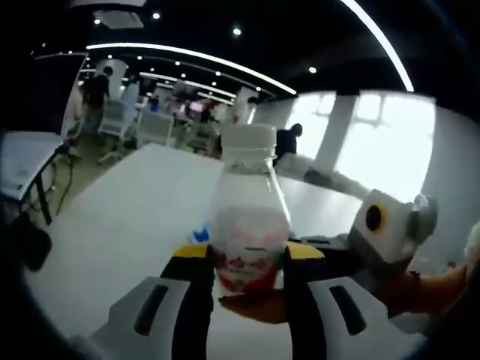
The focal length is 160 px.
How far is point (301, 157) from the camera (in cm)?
279.2
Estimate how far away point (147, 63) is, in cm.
373.8
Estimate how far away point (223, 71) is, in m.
4.288
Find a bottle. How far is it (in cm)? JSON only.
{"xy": [249, 219], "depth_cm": 7.9}
